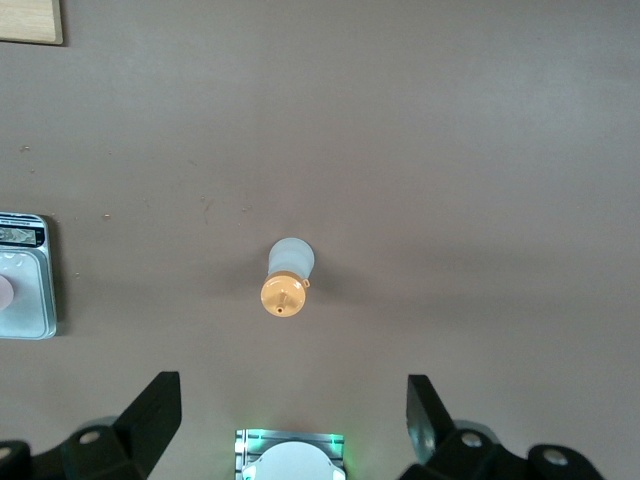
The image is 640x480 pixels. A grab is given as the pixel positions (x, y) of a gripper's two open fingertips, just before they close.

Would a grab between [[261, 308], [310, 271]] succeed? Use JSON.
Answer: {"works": true}

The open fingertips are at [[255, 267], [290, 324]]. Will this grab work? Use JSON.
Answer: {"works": true}

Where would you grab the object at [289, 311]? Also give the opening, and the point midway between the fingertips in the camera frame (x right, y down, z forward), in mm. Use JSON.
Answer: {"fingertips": [[255, 281], [314, 293]], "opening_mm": 74, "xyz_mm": [-46, 56, 475]}

